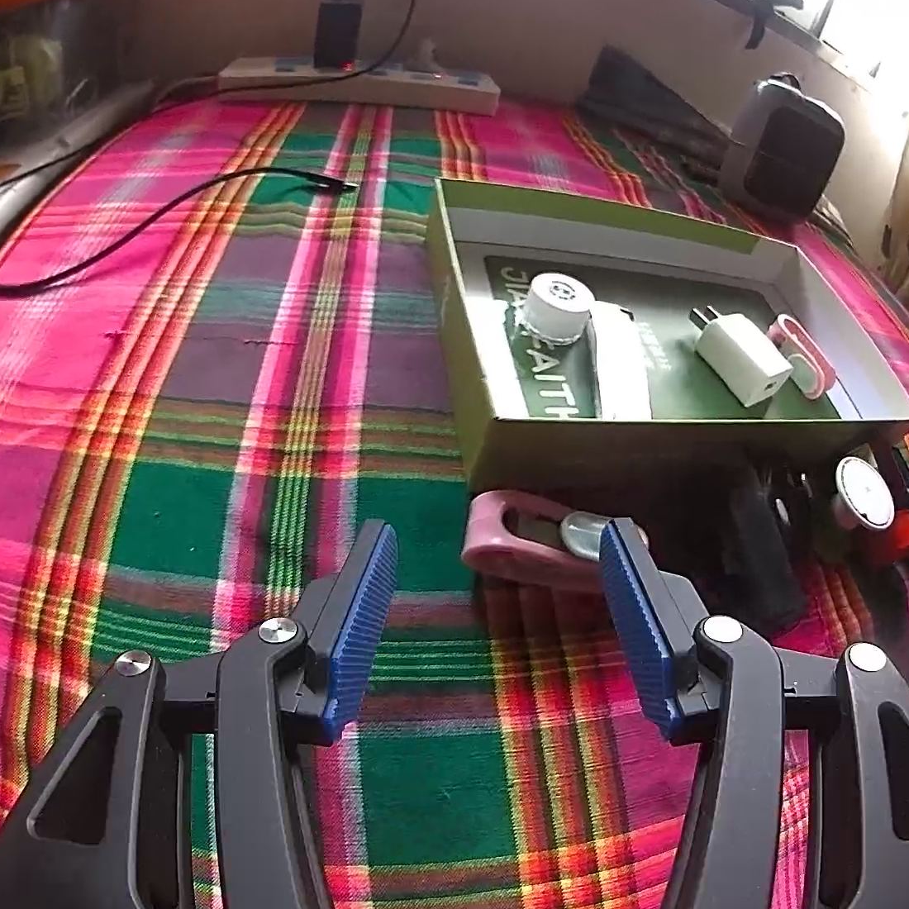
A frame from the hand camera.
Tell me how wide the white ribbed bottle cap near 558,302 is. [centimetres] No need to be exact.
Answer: About 3 centimetres, judging by the image.
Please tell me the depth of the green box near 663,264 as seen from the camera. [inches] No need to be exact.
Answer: Its depth is about 11 inches.
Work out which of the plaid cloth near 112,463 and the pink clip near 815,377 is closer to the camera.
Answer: That's the plaid cloth.
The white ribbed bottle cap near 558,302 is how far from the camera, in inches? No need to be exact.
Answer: Approximately 8 inches.
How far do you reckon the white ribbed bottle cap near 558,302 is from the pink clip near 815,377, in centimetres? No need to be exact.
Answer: Close to 15 centimetres.
